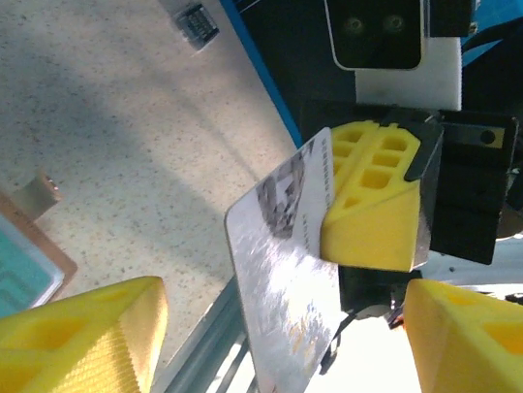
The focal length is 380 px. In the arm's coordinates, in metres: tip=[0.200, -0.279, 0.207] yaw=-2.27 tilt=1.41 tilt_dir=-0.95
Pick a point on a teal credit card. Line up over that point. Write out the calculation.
Teal credit card: at (13, 277)
Going straight down, the gripper lands at: (265, 304)
Gap right in the picture ≈ 0.002 m
Gap up in the picture ≈ 0.061 m
Picture right, in the arm's axes = (cos(yaw), sin(yaw)) = (cos(-2.27), sin(-2.27)) = (-0.644, -0.765)
Picture up, in the arm's axes = (-sin(yaw), cos(yaw)) = (0.765, -0.644)
Move = gap right * picture right + gap up * picture up = 0.002 * (-0.644, -0.765) + 0.061 * (0.765, -0.644) = (0.045, -0.041) m
Goal = tip + move = (0.200, -0.279) + (0.045, -0.041) = (0.245, -0.320) m
Distance to move = sqrt(0.045^2 + (-0.041)^2) = 0.061 m
Lined up to begin with (within 0.02 m)? 0.061 >= 0.02, so no
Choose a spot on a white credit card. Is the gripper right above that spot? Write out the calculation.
White credit card: at (289, 287)
Going straight down, the gripper lands at: (265, 304)
Gap right in the picture ≈ 0.011 m
Gap up in the picture ≈ 0.009 m
Picture right, in the arm's axes = (cos(yaw), sin(yaw)) = (cos(-2.27), sin(-2.27)) = (-0.644, -0.765)
Picture up, in the arm's axes = (-sin(yaw), cos(yaw)) = (0.765, -0.644)
Move = gap right * picture right + gap up * picture up = 0.011 * (-0.644, -0.765) + 0.009 * (0.765, -0.644) = (0.000, -0.014) m
Goal = tip + move = (0.200, -0.279) + (0.000, -0.014) = (0.200, -0.293) m
Distance to move = sqrt(0.000^2 + (-0.014)^2) = 0.014 m
Lined up (within 0.02 m)? 0.014 < 0.02, so yes
